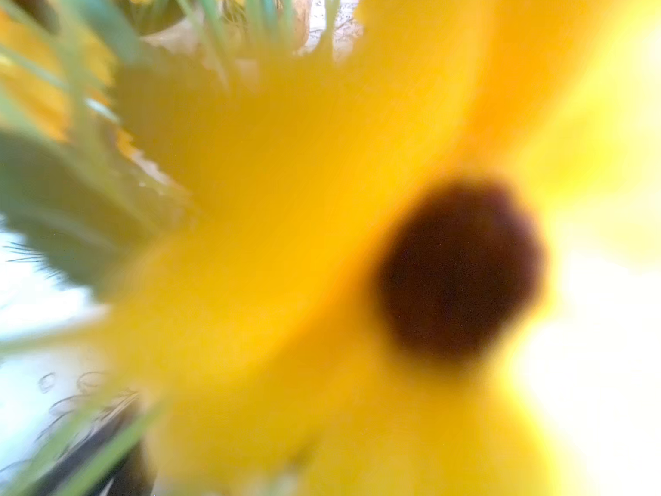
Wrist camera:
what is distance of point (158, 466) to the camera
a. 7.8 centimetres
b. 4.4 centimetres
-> a
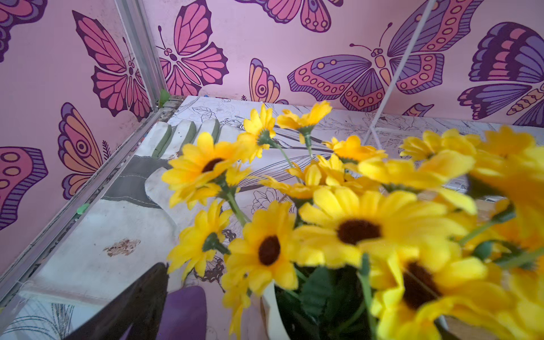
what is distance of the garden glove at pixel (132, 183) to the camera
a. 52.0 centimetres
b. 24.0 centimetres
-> b
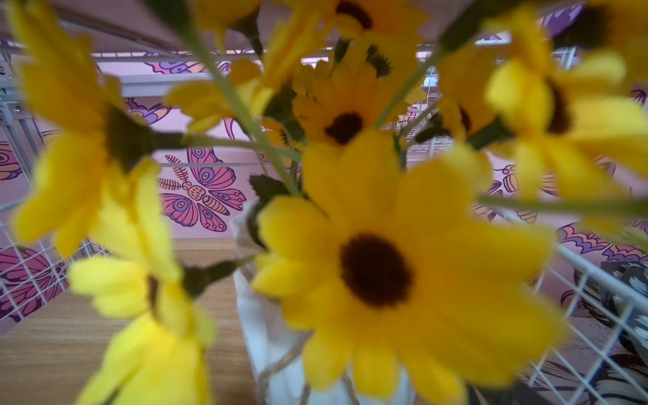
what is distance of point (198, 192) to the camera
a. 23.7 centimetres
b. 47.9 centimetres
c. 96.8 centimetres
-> b
